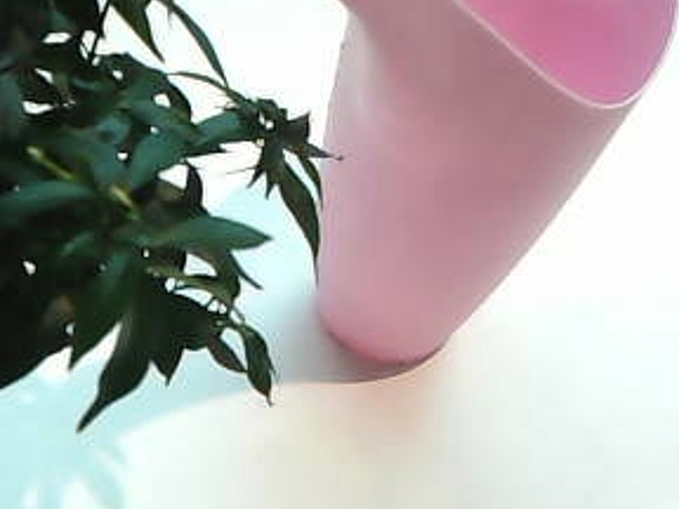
(1) What's the 3D distance pixel (562,451) to pixel (604,1)?
Solution: Straight line: 21.5 cm.
(2) Find the real distance, not the image one, between pixel (291,97) and pixel (538,493).
Solution: The distance is about 29.5 cm.
(3) Need the farther of pixel (538,493) and pixel (291,97) from the camera.
Solution: That's pixel (291,97).
(4) Compute the depth of pixel (387,463) in camera coordinates.
Solution: It's roughly 50.7 cm from the lens.
(5) depth check: pixel (604,1) beyond pixel (633,177)? (yes/no)
Solution: no
(6) Camera distance of pixel (387,493)?
Solution: Looks like 49.6 cm.
(7) What distance is pixel (562,451) from the camera at?
Solution: Around 53.6 cm.
